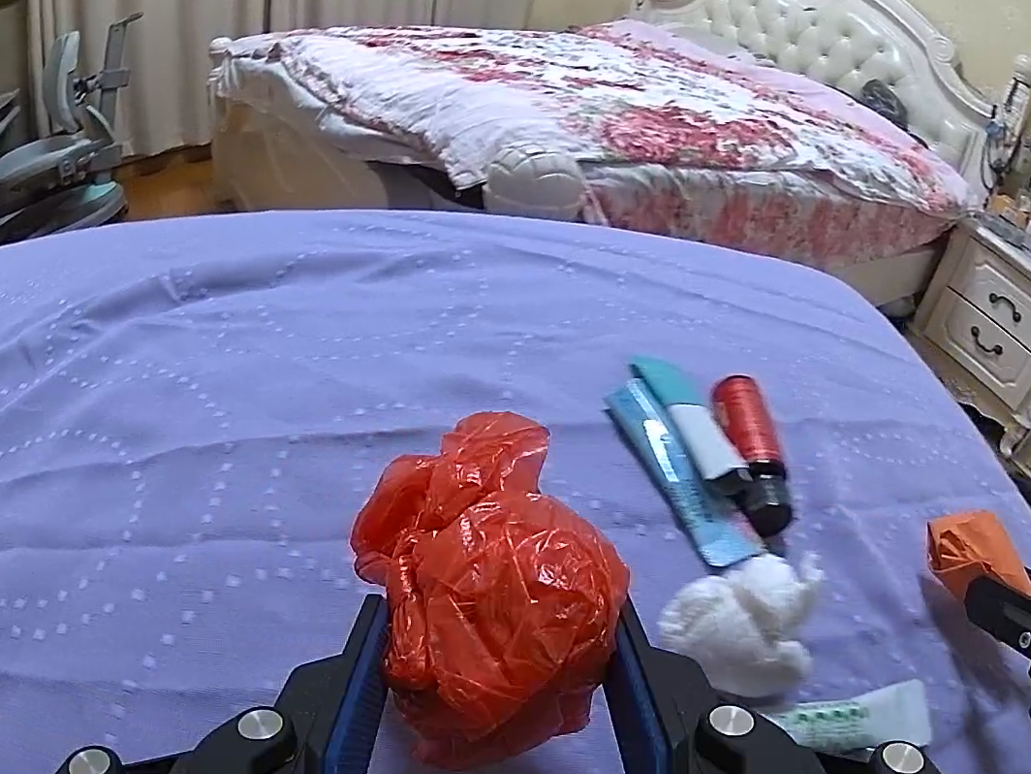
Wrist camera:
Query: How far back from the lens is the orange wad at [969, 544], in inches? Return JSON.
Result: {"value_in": 6.6}
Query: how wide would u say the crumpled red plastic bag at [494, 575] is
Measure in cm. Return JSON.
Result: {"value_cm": 4.3}
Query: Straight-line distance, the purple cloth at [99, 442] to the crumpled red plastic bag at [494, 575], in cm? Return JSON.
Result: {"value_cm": 18.7}
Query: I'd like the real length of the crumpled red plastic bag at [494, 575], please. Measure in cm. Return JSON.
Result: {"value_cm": 6.2}
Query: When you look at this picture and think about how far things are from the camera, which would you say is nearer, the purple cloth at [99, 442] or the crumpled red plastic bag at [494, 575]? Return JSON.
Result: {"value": "crumpled red plastic bag"}
